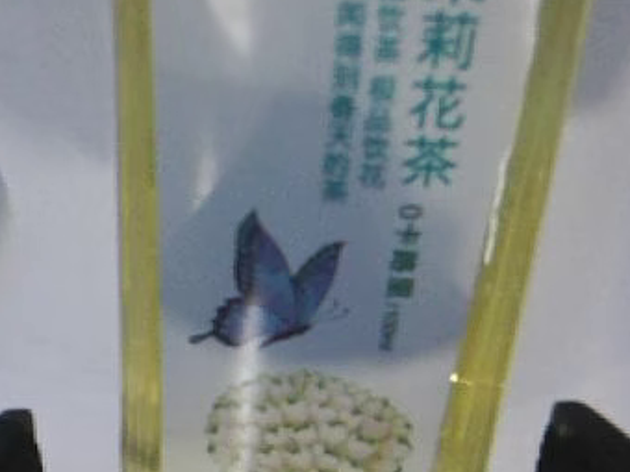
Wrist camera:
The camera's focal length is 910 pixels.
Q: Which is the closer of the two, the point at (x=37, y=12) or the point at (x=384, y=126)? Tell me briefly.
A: The point at (x=384, y=126), by the look of it.
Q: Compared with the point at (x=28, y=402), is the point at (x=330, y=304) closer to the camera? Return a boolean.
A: true
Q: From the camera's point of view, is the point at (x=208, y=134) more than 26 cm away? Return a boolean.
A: false
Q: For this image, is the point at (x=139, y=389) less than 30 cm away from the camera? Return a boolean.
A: true
